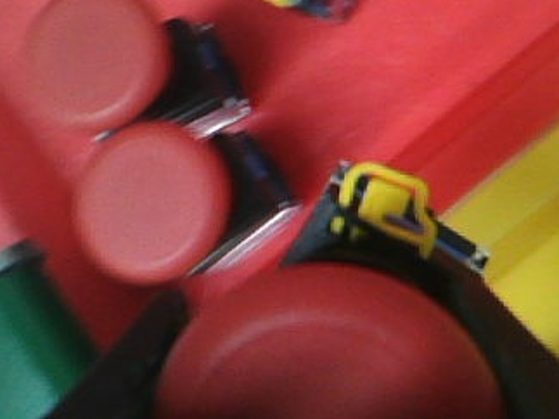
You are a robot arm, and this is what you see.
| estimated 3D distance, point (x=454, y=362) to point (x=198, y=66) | 18.1 centimetres |
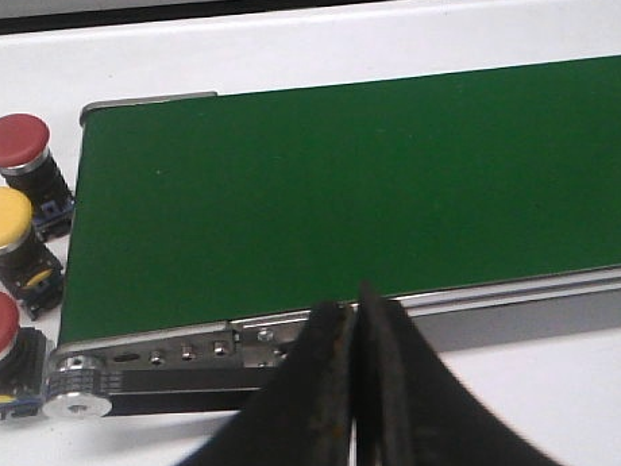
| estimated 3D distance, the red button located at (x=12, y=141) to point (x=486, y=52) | 34.7 centimetres |
